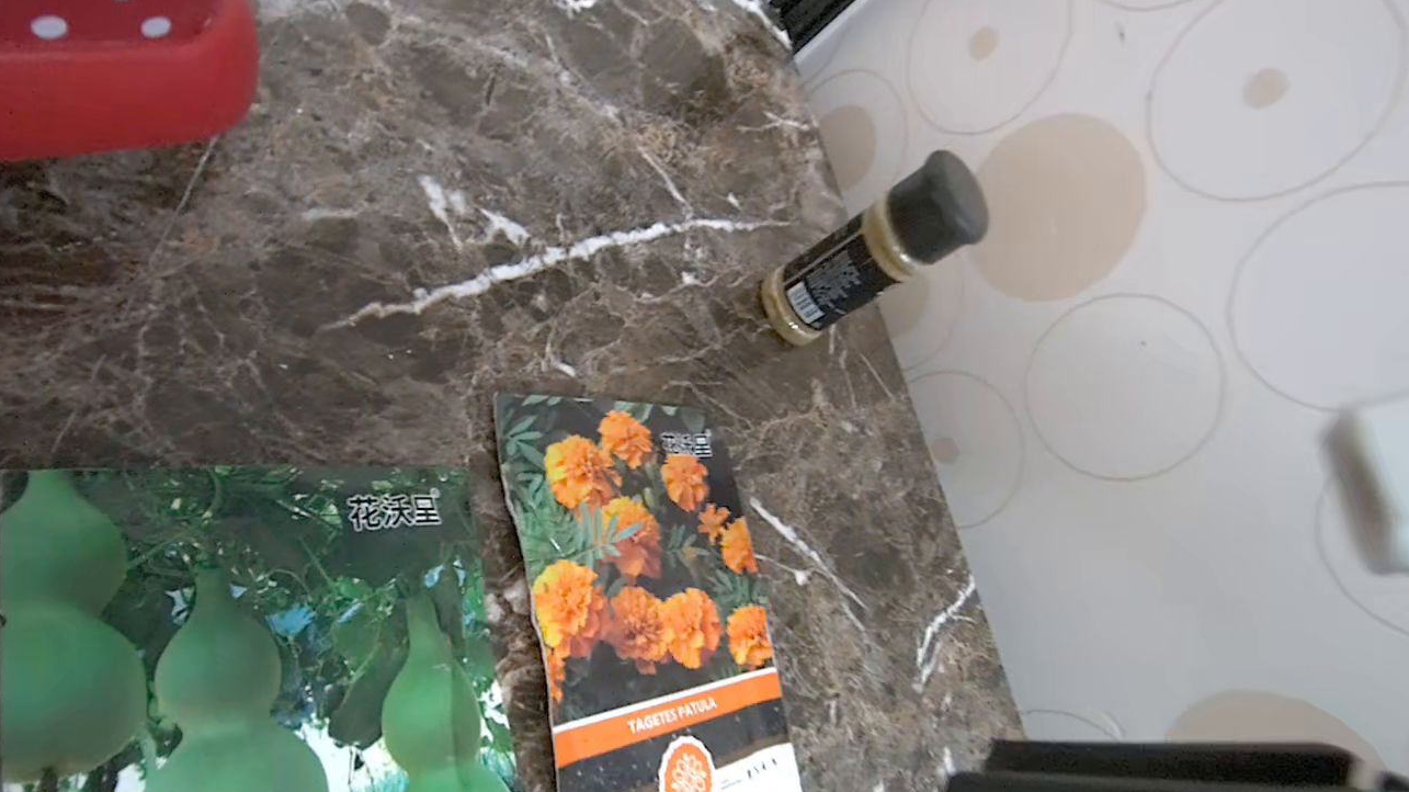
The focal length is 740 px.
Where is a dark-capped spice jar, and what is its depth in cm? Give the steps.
Location: (872, 250)
Opposite edges: (773, 329), (977, 181)
Apparent size = √((977 − 773)² + (329 − 181)²) = 252 px
Physical size ≈ 11.1 cm
Depth = focal length × physical size ÷ apparent size = 740 × 11.1 ÷ 252 = 32.6 cm
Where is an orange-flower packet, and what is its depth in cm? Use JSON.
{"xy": [650, 654], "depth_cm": 26.4}
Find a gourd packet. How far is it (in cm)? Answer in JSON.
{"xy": [257, 701], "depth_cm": 17.7}
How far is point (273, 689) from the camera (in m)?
0.181
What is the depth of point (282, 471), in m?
0.198
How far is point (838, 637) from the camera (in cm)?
34.0
